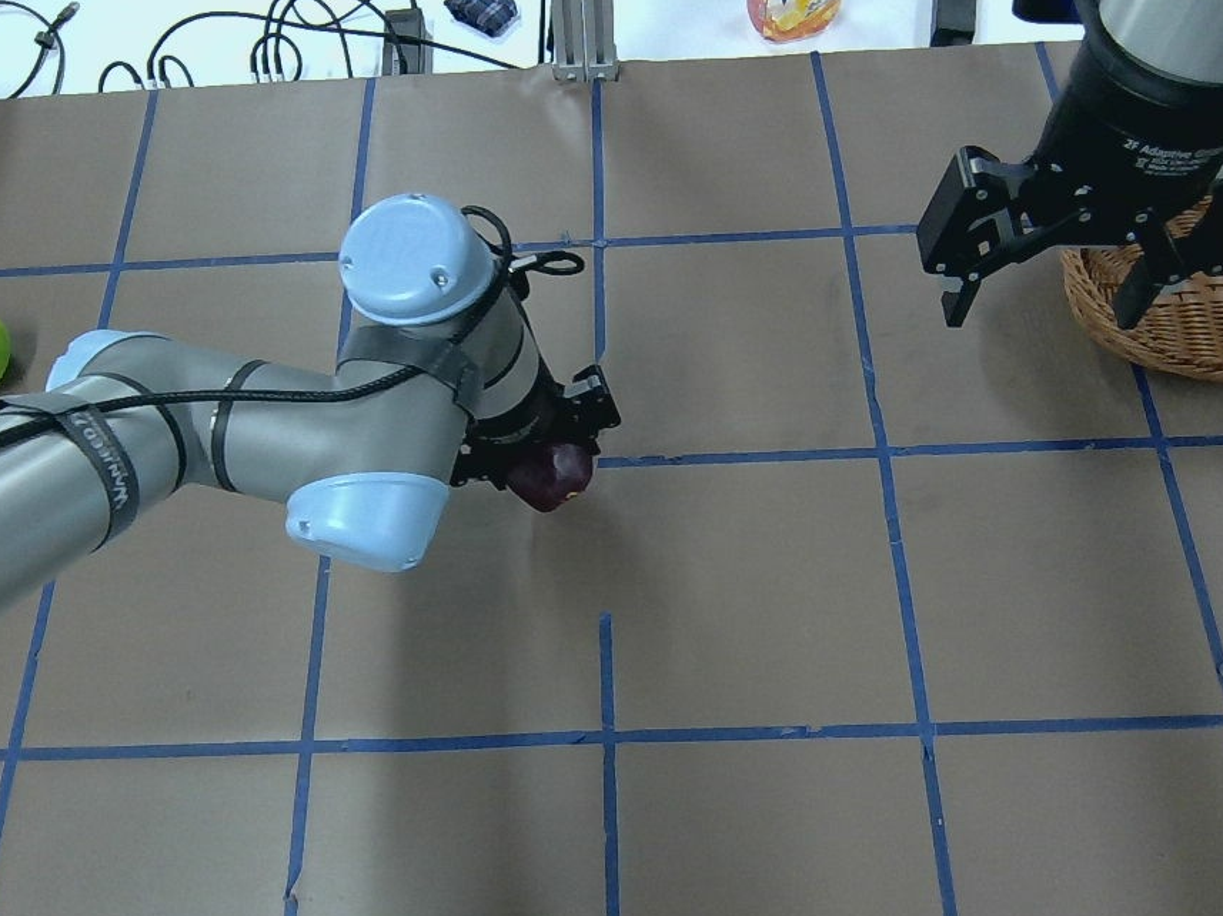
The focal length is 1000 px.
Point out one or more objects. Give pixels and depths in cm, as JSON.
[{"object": "dark blue pouch", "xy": [484, 10], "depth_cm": 120.6}, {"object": "black power adapter", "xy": [408, 44], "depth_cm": 117.7}, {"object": "orange snack bag", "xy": [784, 2], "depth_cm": 114.8}]
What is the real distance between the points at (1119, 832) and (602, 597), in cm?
42.6
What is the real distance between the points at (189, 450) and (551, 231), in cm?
55.4
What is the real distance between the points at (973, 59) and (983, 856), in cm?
79.3
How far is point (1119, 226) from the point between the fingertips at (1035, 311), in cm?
8.0
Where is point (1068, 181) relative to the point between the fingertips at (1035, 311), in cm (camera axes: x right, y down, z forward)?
-2.9, -4.2, -9.5
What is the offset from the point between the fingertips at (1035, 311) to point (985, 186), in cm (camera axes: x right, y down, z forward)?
-6.4, -4.2, -9.0
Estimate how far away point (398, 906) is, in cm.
74.4
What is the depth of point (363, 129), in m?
1.059
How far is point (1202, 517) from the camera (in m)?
0.834
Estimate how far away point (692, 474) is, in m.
0.871
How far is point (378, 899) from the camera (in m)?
0.744
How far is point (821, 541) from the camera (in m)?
0.842
